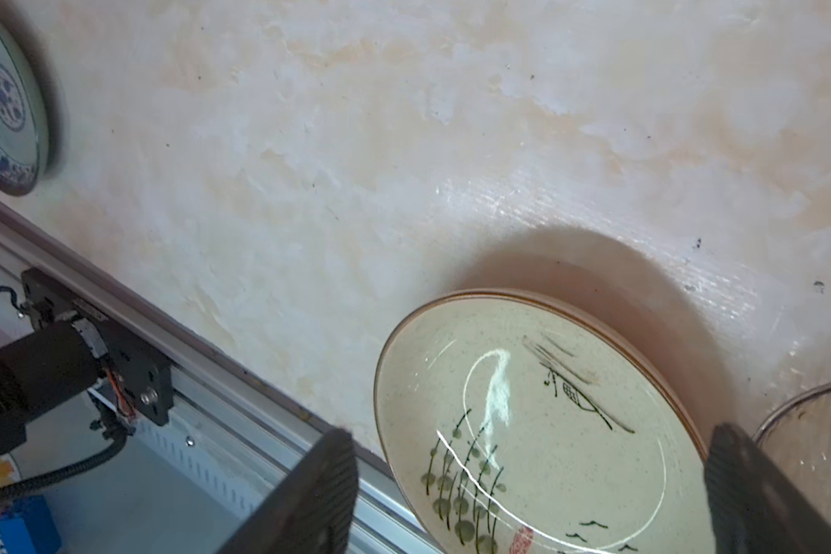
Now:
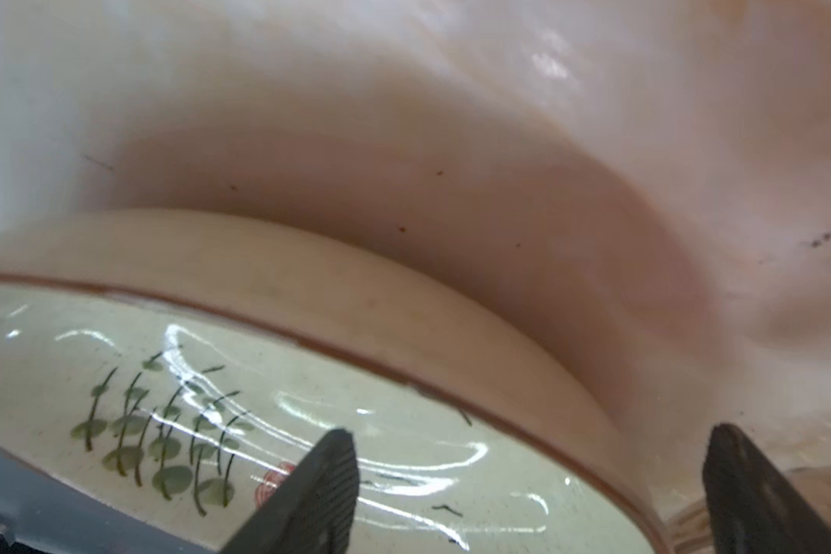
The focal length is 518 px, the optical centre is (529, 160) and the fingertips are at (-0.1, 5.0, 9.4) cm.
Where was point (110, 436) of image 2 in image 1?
[436, 488]
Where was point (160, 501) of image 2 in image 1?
[459, 545]
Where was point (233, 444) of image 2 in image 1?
[494, 509]
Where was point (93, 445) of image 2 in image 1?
[429, 492]
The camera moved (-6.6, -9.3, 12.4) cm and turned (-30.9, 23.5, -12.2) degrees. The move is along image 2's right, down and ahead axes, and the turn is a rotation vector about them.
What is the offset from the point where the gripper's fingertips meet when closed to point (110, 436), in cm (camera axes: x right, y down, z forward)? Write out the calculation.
Same point in image 1: (436, 488)
Lens distortion: small
Corrected for the turn = (436, 488) rotated by (30.9, -23.5, 12.2) degrees = (176, 149)
Shift in y = 149 − 436 = -287 px
Pixels from centre = 149 − 160 = -11 px
Depth = (focal length × move down − pixels from centre × move ahead) / shift = (518 × (-9.3) − (-11) × 12.4) / (-287) = (-4817.4 − (-136.4)) / (-287) = -4681 / (-287) = 16.3 cm
Right of the camera ≈ -13.2 cm
Down from the camera ≈ 8.2 cm
From the fingertips = (right, down, depth) − fingertips = (-13.2, 8.2, 16.3) − (-0.1, 5.0, 9.4) = (-13.1, 3.2, 6.9) cm
Between the fingers? no
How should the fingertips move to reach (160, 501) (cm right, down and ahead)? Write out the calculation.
Same point in image 1: (459, 545)
Lens distortion: small
Corrected for the turn = (459, 545) rotated by (30.9, -23.5, 12.2) degrees = (203, 196)
Shift in y = 196 − 501 = -305 px
Pixels from centre = 196 − 160 = 36 px
Depth = (focal length × move down − pixels from centre × move ahead) / shift = (518 × (-9.3) − 36 × 12.4) / (-305) = (-4817.4 − 446.4) / (-305) = -5263.8 / (-305) = 17.3 cm
Right of the camera ≈ -12.4 cm
Down from the camera ≈ 10.7 cm
From the fingertips = (right, down, depth) − fingertips = (-12.4, 10.7, 17.3) − (-0.1, 5.0, 9.4) = (-12.3, 5.7, 7.9) cm
Between the fingers? no
